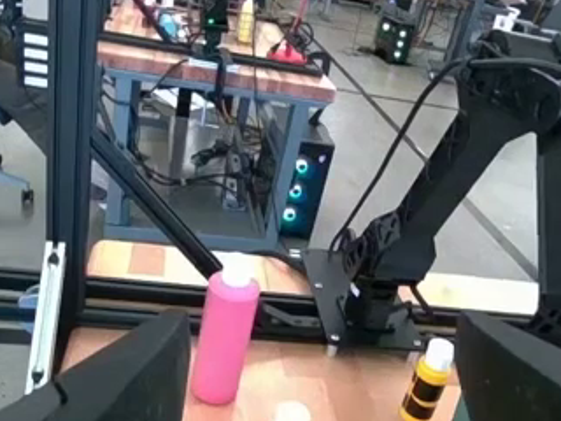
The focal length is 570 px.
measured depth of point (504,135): 480 millimeters
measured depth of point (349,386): 636 millimeters
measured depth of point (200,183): 2595 millimeters
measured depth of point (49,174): 550 millimeters
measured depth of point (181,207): 2331 millimeters
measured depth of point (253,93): 1837 millimeters
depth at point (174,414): 94 millimeters
